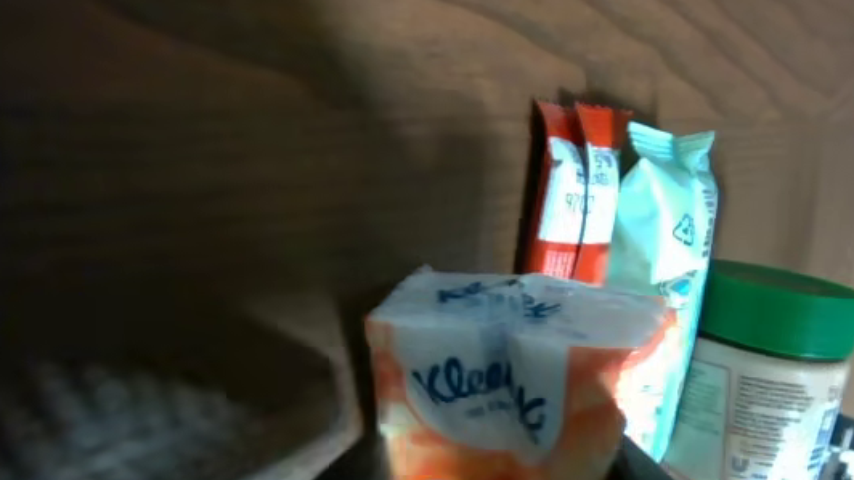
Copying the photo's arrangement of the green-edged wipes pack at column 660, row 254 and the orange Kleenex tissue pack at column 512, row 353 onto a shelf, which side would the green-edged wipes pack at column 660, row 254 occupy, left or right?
right

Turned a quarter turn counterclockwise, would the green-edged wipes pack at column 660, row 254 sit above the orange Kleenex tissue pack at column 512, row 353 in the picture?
yes

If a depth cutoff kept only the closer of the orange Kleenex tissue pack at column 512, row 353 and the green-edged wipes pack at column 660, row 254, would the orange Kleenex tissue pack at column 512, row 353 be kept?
yes

